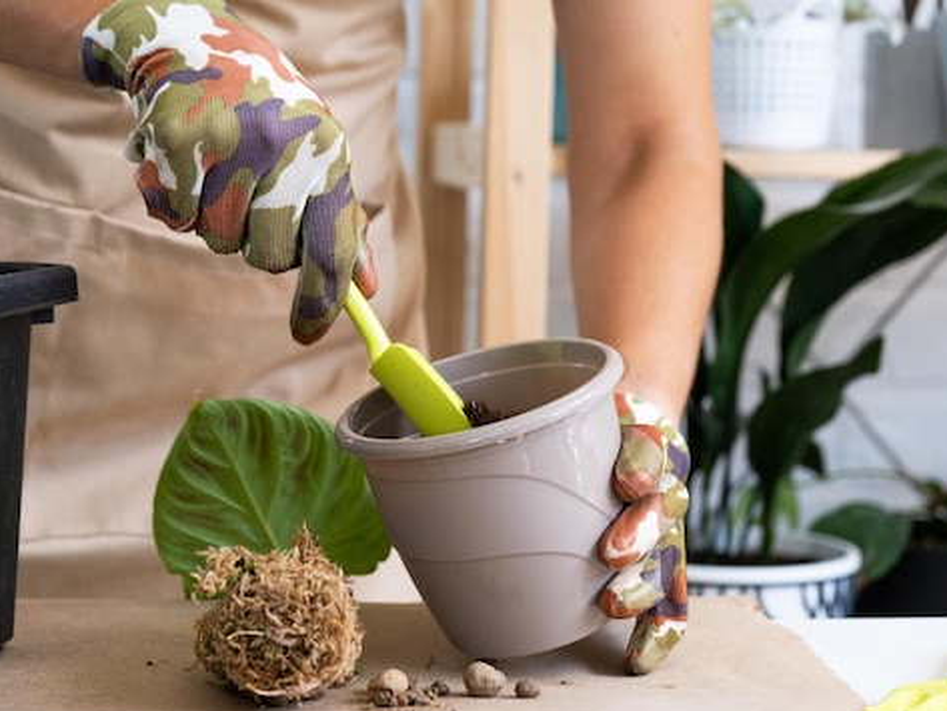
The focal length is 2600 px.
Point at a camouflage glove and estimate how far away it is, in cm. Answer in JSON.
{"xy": [647, 533], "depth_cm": 122.5}
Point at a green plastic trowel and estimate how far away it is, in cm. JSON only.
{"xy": [407, 375], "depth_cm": 123.6}
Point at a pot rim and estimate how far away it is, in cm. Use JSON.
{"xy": [491, 429], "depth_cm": 116.5}
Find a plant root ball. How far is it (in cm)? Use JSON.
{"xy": [277, 621], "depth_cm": 115.1}
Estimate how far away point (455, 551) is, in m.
1.205
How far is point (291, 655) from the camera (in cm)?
114.9
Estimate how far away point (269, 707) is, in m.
1.158
